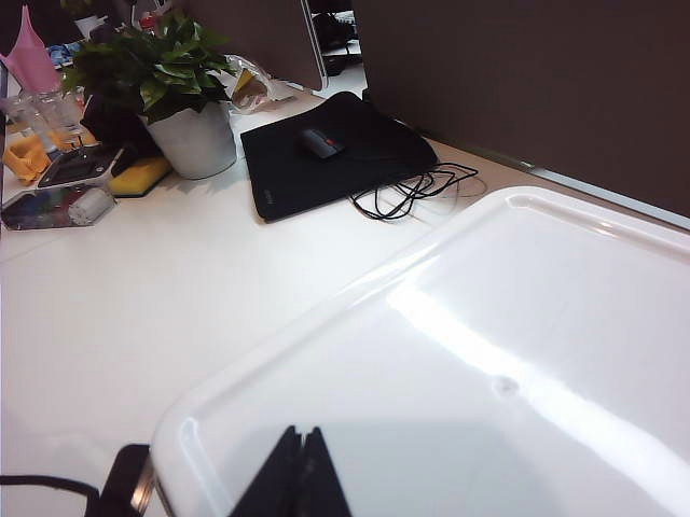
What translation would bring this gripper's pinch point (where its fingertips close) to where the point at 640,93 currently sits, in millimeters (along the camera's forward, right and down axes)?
(383, 291, -197)

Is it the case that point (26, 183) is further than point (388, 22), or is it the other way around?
point (26, 183)

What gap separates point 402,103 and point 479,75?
0.20 meters

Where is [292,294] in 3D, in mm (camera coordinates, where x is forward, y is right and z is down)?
(579, -69, 45)

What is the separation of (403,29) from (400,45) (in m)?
0.03

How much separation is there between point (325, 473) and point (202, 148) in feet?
2.81

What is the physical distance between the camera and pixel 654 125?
48.5 centimetres

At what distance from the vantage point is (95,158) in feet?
3.25

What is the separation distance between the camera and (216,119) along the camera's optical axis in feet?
2.81

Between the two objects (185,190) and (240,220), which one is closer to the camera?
(240,220)

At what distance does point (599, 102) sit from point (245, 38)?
1.01m

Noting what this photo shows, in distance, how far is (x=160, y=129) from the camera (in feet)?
2.73

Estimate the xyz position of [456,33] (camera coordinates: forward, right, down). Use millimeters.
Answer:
(642, 137, -291)

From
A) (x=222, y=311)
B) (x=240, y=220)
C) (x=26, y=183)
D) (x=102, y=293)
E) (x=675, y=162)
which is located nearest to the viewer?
(x=675, y=162)

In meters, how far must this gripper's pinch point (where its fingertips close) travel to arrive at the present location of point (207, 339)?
0.48

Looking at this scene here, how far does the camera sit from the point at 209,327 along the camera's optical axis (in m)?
0.57

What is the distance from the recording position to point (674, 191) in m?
0.51

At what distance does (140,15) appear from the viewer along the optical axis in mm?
2143

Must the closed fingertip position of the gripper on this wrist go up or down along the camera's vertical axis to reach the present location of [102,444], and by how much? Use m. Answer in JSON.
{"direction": "down", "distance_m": 0.140}

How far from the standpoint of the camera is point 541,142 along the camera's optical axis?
24.57 inches

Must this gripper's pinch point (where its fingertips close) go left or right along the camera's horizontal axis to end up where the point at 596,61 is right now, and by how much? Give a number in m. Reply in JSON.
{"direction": "right", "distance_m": 0.258}

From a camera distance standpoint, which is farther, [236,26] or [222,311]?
[236,26]

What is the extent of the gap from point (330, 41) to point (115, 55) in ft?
2.35

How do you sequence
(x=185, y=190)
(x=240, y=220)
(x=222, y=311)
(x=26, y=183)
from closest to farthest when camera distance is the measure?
(x=222, y=311), (x=240, y=220), (x=185, y=190), (x=26, y=183)

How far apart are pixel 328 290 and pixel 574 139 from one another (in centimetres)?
33.9

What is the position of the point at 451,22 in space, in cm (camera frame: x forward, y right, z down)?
(63.7, 12.9, -30.4)

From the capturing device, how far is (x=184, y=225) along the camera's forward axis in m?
0.78
